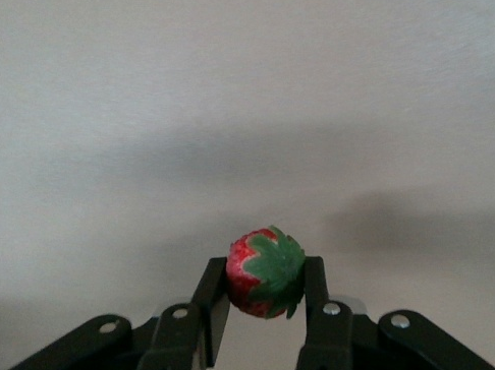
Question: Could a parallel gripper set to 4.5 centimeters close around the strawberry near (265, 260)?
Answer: yes

